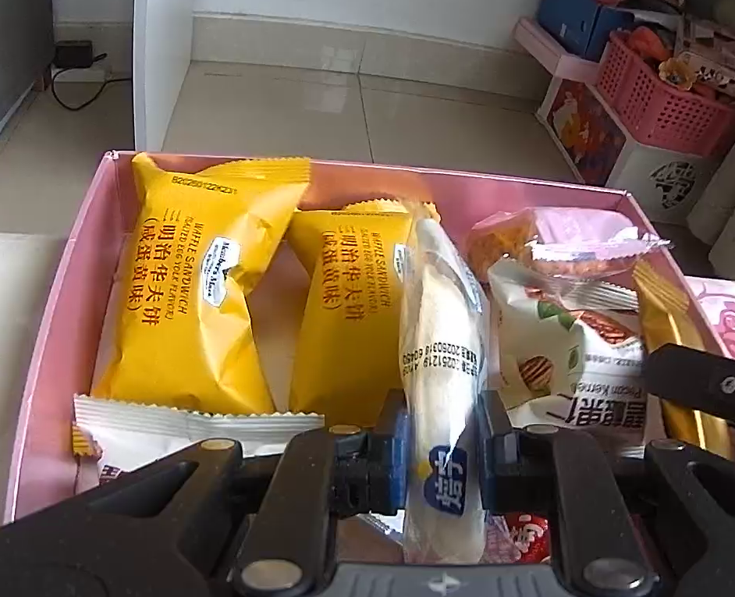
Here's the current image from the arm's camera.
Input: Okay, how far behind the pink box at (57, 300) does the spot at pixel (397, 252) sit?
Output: 3.4cm
